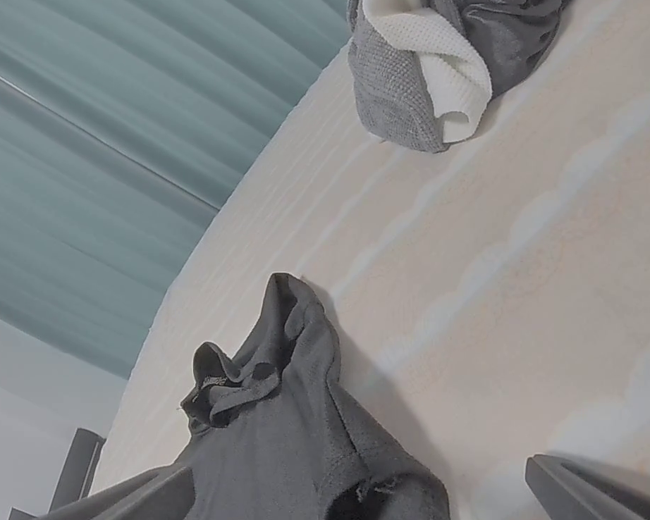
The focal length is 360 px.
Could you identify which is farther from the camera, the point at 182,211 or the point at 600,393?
the point at 182,211

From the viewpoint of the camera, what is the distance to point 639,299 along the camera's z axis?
0.08 metres

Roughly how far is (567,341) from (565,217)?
49 mm

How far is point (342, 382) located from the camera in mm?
180

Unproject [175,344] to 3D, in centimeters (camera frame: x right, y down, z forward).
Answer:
(-29.2, 16.2, 67.5)

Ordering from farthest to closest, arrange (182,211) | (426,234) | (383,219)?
1. (182,211)
2. (383,219)
3. (426,234)

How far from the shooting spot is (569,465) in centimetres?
7.3

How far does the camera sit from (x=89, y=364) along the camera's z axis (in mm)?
2290

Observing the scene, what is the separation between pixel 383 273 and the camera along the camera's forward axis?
0.661ft

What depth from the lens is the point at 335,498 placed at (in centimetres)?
10.8

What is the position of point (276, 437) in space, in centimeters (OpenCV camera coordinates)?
(-2.9, 10.2, 19.7)

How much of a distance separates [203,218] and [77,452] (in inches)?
67.40

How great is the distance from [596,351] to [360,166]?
0.26 meters

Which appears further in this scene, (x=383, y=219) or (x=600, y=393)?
(x=383, y=219)

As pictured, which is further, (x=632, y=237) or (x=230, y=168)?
(x=230, y=168)

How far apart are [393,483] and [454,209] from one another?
0.13m

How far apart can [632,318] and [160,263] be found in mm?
2028

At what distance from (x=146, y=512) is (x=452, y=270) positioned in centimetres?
14.3

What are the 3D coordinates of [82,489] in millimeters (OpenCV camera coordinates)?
(-1480, 1335, 1720)

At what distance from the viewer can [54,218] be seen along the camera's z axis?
65.43 inches

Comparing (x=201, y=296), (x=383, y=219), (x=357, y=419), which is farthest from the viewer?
(x=201, y=296)

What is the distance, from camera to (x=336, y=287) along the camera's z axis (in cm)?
24.0

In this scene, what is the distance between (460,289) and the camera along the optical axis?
14.7cm
